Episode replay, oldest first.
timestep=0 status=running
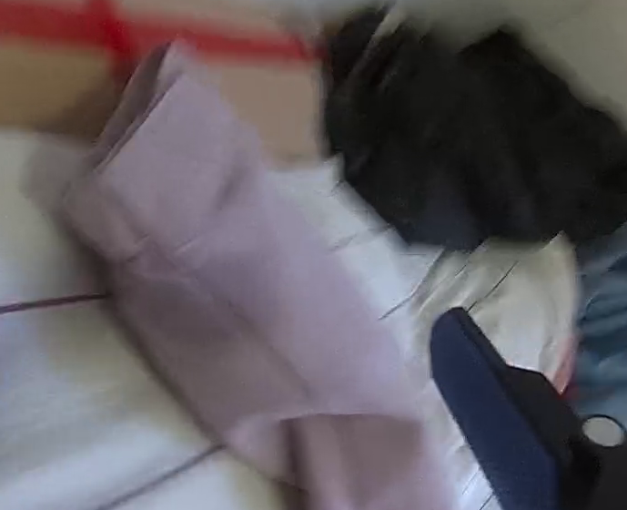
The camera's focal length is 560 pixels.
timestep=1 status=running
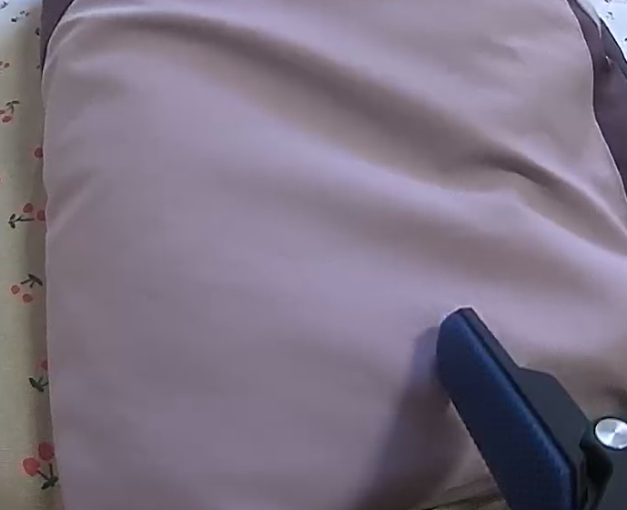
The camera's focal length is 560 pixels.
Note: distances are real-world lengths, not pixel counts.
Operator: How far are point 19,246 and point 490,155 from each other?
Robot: 19.7 centimetres
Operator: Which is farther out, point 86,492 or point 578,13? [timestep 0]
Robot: Point 578,13
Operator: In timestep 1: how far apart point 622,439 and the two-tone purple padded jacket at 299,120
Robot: 11.0 centimetres
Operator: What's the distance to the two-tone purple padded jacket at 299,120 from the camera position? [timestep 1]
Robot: 14.6 centimetres
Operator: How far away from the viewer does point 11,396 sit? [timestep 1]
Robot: 19.4 centimetres
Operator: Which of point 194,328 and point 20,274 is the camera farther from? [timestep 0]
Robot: Point 194,328
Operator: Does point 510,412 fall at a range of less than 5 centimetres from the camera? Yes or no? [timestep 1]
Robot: No
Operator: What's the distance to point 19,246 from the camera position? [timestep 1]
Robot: 22.7 centimetres
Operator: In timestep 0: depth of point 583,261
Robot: 91.4 centimetres
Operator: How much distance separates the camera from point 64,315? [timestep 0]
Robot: 14.3 centimetres
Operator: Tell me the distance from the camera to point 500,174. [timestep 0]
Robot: 53.1 centimetres
